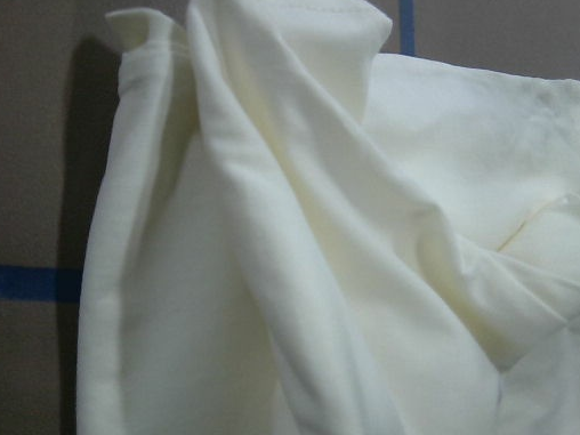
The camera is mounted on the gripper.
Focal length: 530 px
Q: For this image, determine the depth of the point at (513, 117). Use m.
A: 0.290 metres.
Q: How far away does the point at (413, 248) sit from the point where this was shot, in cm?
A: 20.0 centimetres.
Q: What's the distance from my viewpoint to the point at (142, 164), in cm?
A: 16.7 centimetres.
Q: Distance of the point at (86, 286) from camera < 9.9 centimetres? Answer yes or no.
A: No.
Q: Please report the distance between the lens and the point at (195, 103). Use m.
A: 0.179 metres.
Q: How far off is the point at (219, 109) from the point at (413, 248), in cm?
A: 9.1 centimetres.
